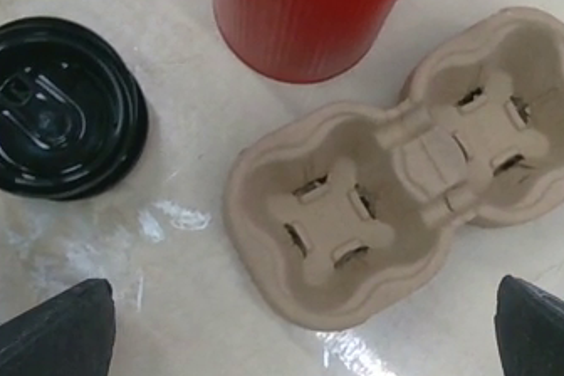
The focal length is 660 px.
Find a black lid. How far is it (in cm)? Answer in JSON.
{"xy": [46, 103], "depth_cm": 34.5}
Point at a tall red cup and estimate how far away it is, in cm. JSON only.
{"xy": [302, 10], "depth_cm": 30.6}
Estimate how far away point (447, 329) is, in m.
0.398
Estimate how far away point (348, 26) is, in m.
0.330
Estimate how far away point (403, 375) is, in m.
0.392
